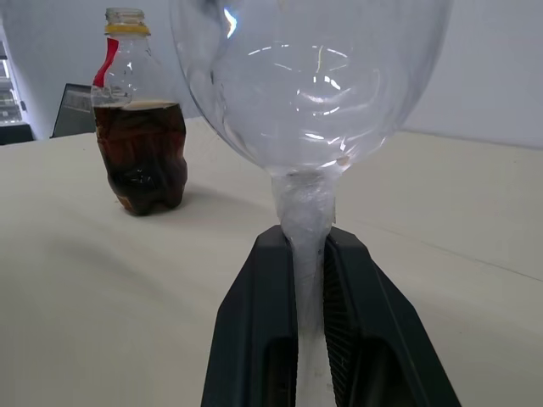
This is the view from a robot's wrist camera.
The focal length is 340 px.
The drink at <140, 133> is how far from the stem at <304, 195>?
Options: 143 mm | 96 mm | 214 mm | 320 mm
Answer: 214 mm
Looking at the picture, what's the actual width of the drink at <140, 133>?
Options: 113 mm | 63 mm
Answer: 63 mm
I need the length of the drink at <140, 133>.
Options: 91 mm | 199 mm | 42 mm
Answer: 91 mm
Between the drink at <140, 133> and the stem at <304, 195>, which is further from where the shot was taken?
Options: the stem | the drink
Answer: the drink
